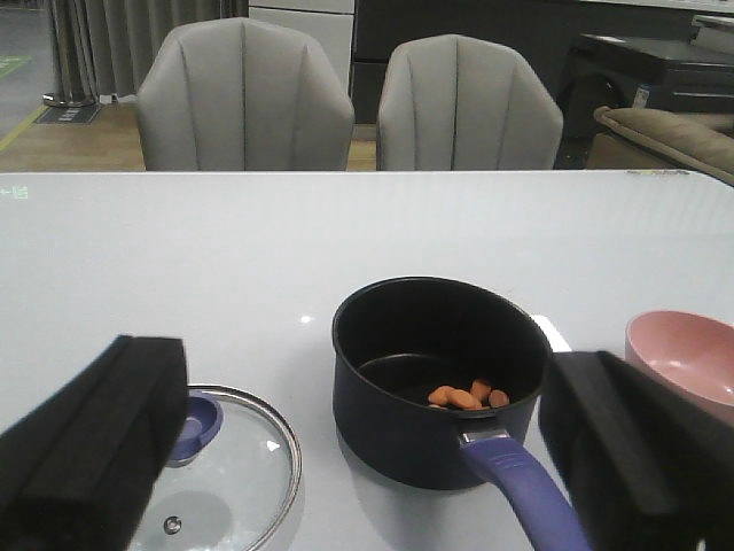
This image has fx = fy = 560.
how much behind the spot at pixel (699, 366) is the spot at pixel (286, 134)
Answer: 82.9 cm.
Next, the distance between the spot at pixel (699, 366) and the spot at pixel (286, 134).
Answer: 104.8 cm.
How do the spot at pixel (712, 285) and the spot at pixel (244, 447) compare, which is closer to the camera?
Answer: The spot at pixel (244, 447).
